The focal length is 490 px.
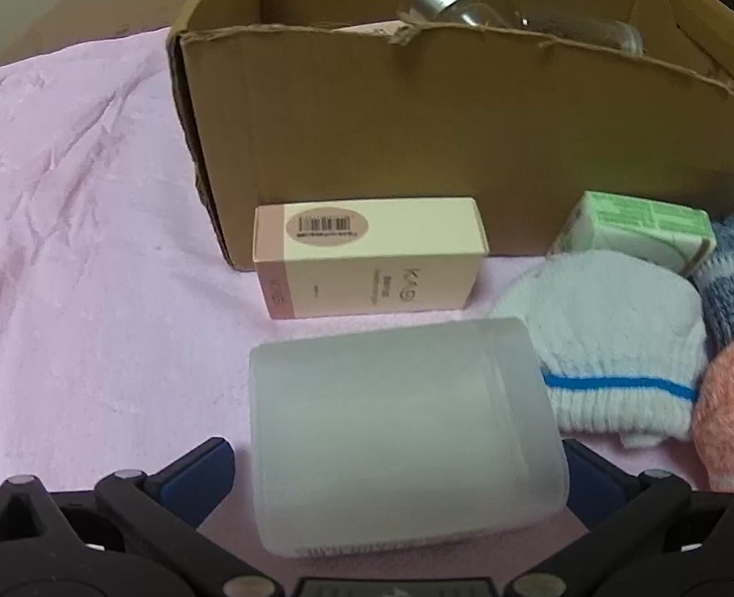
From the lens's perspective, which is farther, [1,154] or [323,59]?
[1,154]

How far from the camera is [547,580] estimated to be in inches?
2.26

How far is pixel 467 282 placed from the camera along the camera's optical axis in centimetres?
17.3

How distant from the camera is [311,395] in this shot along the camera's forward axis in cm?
12.7

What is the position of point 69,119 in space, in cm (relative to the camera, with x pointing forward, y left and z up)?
(26.4, 19.4, 11.8)

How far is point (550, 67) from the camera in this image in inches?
4.89

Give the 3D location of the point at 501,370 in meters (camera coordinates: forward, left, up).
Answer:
(0.132, -0.037, -0.020)

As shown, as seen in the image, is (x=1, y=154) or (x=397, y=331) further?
(x=1, y=154)

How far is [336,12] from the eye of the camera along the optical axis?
300mm

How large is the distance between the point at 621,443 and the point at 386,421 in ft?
0.312

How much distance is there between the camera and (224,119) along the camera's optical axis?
137mm

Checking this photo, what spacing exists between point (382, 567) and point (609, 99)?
0.534 feet

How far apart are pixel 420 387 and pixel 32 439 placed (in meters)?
0.147

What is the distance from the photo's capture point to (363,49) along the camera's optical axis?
0.120 meters

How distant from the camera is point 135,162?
239 millimetres

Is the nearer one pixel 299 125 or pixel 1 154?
pixel 299 125

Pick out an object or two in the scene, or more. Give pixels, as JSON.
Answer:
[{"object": "glass bottle", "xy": [467, 9]}]

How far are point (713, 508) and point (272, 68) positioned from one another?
0.148 metres
